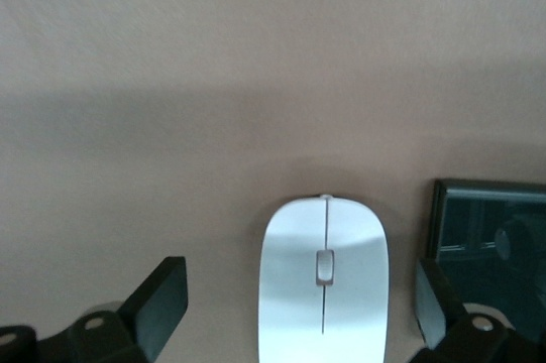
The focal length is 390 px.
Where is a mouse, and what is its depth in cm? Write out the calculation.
Pixel: (324, 257)
Edges: (259, 282), (388, 282)
Span in pixels = 388 - 259 = 129 px
Real span ~ 5.5 cm
Distance from the camera = focal length * real span / span in pixels = 390 * 5.5 / 129 = 16.6 cm
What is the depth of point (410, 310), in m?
0.193
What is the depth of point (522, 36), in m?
0.168
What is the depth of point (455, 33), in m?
0.168
